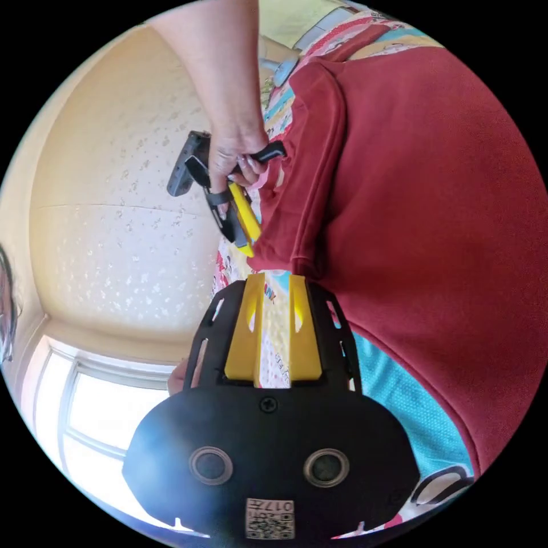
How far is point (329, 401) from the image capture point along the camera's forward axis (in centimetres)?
4.7

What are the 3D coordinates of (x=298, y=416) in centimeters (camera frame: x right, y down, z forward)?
(0.8, 4.6, 4.3)

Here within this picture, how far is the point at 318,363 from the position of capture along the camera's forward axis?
0.217ft

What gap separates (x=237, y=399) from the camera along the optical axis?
47 millimetres

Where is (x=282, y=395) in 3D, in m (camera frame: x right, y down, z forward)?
(0.002, 0.041, 0.049)

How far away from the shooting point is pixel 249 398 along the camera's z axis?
0.157ft

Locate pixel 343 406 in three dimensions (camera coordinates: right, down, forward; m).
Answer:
(0.024, 0.045, 0.045)

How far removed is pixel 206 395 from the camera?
4.7 cm

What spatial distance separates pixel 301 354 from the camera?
7.1cm

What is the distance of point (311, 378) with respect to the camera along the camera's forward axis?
0.061 metres

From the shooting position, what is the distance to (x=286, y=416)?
43 mm

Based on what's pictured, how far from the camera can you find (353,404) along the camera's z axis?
4.5 cm
